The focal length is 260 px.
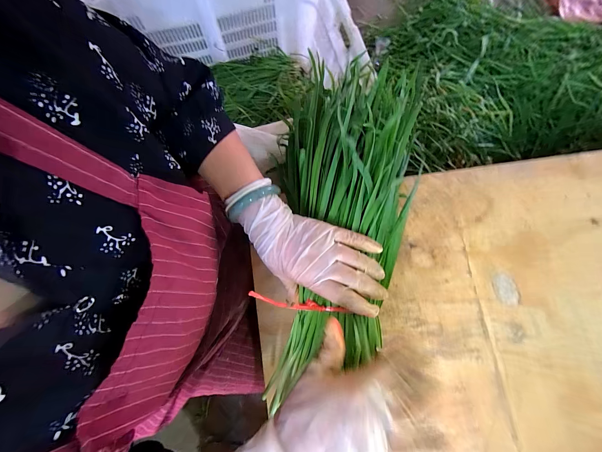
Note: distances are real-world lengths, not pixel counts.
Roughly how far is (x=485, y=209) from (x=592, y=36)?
0.838 metres

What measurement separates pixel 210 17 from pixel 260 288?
84.3cm

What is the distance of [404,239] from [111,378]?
355 mm

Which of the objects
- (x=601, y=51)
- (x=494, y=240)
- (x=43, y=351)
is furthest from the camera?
(x=601, y=51)

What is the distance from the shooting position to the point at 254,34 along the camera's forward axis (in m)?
0.832

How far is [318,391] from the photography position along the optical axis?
0.210 meters

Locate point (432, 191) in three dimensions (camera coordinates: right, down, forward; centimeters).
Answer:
(20.2, -5.3, 39.8)

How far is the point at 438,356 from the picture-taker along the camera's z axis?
351mm

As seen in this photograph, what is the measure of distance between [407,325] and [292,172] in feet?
0.870

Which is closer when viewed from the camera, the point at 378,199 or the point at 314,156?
the point at 378,199

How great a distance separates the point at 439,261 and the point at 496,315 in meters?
0.105

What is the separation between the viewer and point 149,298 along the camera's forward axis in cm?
18.7

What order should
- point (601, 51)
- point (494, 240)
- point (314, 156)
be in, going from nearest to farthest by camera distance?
point (314, 156) → point (494, 240) → point (601, 51)

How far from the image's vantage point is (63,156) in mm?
159

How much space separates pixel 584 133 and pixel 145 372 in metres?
1.050

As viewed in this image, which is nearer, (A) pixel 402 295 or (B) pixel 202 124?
(B) pixel 202 124

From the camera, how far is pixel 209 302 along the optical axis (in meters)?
0.271

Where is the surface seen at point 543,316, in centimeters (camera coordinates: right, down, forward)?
(33.6, 12.6, 36.1)

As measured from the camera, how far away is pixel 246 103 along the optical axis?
80.4 cm

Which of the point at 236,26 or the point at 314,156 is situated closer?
the point at 314,156

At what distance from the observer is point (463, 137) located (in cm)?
66.2

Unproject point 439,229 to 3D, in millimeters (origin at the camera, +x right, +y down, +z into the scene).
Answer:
(205, 5, 386)

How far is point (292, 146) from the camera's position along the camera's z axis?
15.35 inches
